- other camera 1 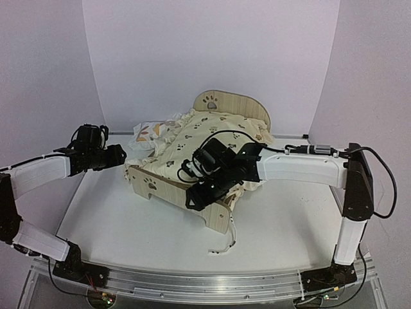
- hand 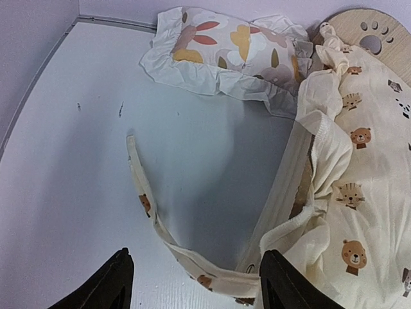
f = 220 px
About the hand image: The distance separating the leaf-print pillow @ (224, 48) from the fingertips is 30.5 cm.
